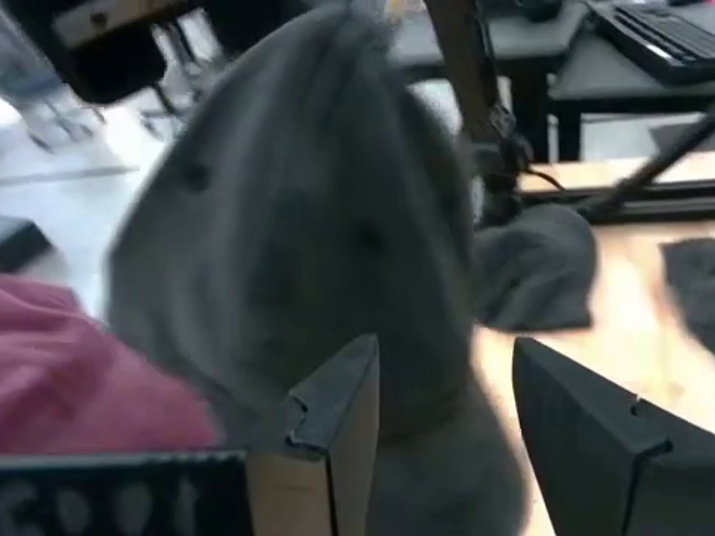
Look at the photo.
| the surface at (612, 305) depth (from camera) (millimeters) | 515 |
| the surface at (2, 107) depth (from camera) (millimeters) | 4804 |
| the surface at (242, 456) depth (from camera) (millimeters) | 38 |
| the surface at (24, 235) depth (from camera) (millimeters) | 2968 |
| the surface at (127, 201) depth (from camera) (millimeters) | 3296 |
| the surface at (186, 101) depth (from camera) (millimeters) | 3929 |
